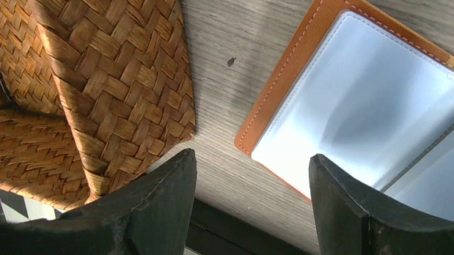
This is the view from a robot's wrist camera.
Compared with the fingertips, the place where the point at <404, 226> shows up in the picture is lower.
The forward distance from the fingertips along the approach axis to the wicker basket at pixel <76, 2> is 2.6 centimeters.
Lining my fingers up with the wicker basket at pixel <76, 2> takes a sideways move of 6.5 centimeters to the left.
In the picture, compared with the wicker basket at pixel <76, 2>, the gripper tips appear lower.
